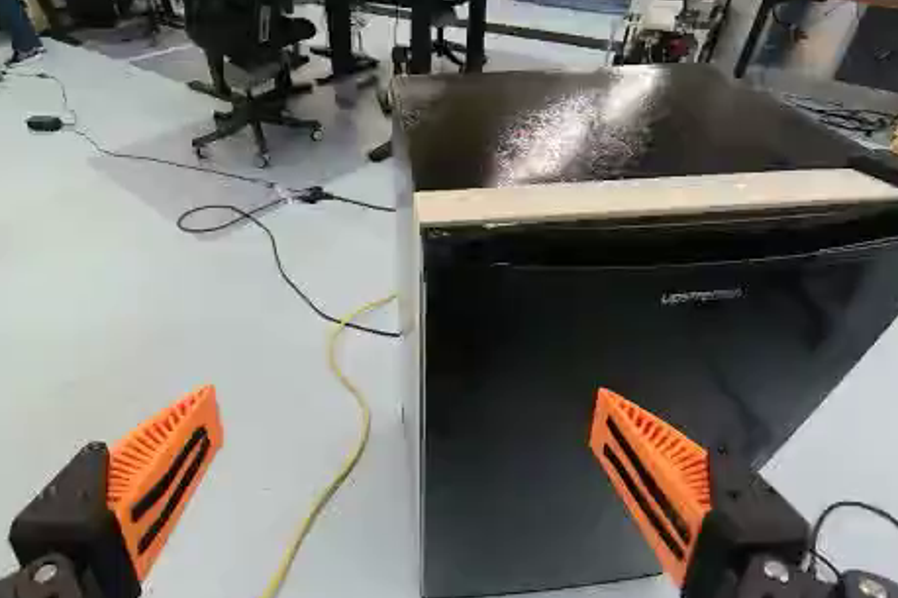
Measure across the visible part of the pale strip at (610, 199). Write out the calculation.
True span ~ 41.1 cm
Edges: (417, 211), (885, 183)
Span in the image = sqrt((885 - 417)**2 + (211 - 183)**2) = 469 px
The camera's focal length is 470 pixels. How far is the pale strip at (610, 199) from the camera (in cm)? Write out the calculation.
Depth = focal length * true span / span in the image = 470 * 41.1 / 469 = 41.2 cm
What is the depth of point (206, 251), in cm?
169.1
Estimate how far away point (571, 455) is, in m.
0.540
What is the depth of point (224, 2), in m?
1.693
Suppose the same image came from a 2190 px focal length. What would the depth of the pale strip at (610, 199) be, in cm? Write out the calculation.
Depth = focal length * true span / span in the image = 2190 * 41.1 / 469 = 191.9 cm
